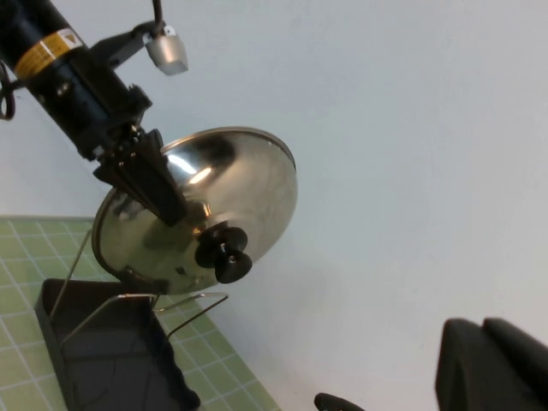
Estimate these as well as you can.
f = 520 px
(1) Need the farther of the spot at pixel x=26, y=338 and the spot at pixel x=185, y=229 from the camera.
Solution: the spot at pixel x=26, y=338
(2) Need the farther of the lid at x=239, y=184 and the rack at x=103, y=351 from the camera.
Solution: the rack
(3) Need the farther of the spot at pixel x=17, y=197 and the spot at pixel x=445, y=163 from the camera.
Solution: the spot at pixel x=17, y=197
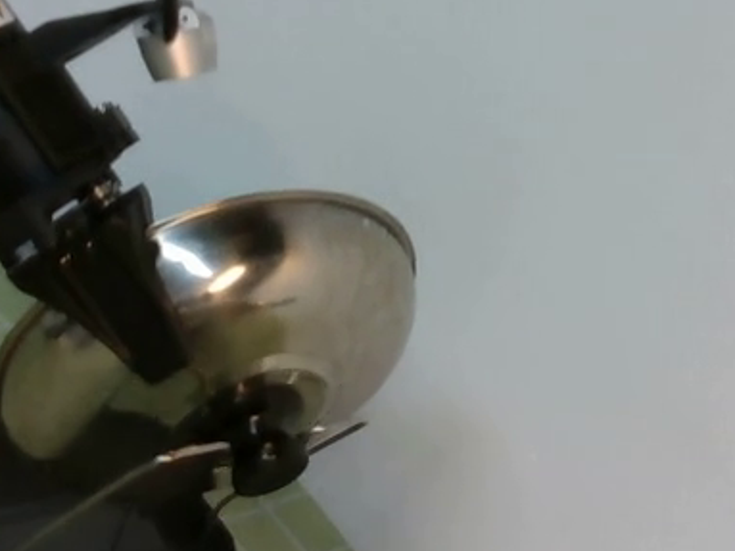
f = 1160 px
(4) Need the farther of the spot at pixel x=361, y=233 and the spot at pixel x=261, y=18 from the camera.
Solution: the spot at pixel x=261, y=18
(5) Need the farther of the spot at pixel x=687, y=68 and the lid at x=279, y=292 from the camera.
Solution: the spot at pixel x=687, y=68
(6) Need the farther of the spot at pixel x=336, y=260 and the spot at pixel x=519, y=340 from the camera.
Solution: the spot at pixel x=519, y=340
